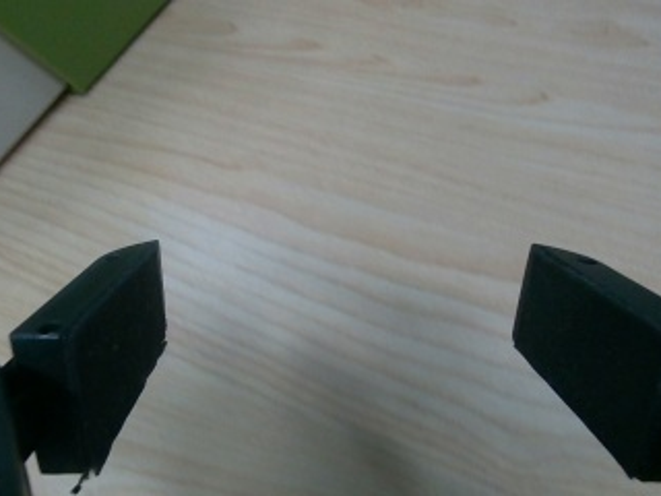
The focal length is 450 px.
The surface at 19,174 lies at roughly 18.5 cm from the camera.
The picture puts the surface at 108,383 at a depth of 6.9 cm.
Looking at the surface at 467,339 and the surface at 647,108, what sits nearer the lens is the surface at 467,339.
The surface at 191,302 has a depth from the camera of 15.8 cm.
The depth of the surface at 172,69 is 22.6 cm.
